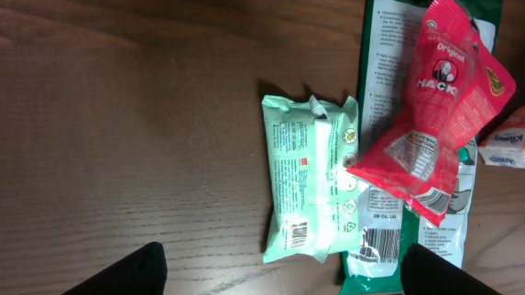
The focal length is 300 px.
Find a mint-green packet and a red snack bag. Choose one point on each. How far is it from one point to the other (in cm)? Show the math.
Mint-green packet: pixel (311, 127), depth: about 22.1 cm
Red snack bag: pixel (459, 90), depth: about 21.3 cm
Gap in the image plane: about 11.0 cm
Depth gap = 22.1 - 21.3 = 0.8 cm
Distance = sqrt(gap in the image plane^2 + depth gap^2) = sqrt(11.0^2 + 0.8^2) = 11.0 cm
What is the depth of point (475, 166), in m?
0.308
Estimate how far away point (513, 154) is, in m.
0.273
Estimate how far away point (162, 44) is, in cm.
21.1
